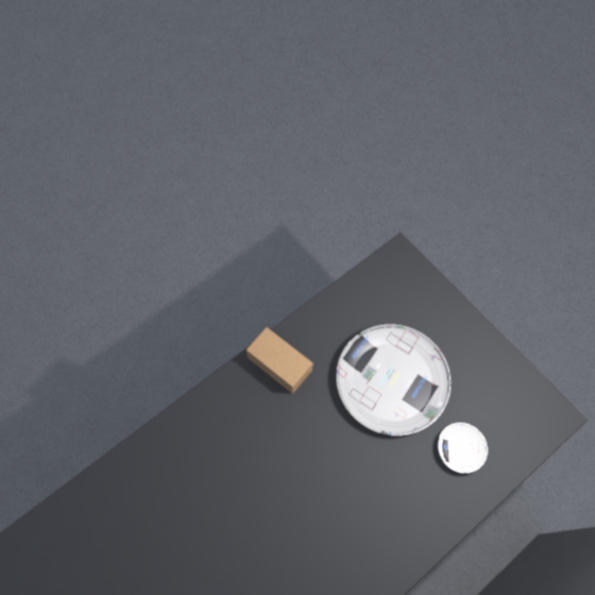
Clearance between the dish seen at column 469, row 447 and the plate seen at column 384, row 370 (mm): 23
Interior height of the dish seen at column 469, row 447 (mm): 18
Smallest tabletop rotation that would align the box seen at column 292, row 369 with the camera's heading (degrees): 52
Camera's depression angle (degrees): 67
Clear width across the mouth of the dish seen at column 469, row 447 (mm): 86
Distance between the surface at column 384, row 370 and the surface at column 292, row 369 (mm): 182
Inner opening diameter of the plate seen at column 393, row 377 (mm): 210
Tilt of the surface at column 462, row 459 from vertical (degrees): 89
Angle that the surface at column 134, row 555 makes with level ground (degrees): 0
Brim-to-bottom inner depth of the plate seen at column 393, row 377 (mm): 21
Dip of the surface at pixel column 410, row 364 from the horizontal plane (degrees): 0
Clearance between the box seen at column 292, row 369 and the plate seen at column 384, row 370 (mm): 47
